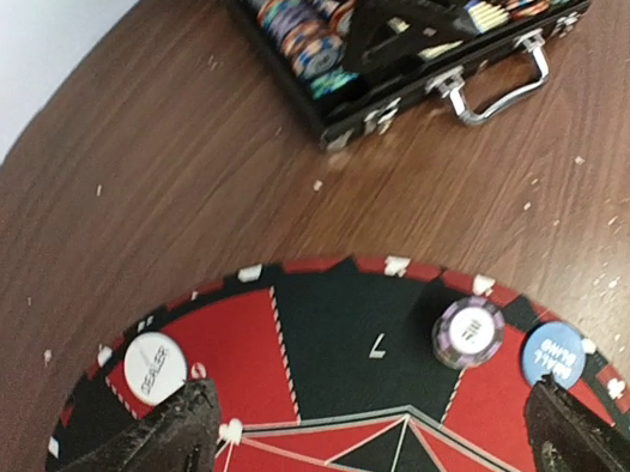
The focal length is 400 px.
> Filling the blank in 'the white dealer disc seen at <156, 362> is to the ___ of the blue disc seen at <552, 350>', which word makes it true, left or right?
Left.
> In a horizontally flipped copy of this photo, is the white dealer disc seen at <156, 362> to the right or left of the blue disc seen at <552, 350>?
Right.
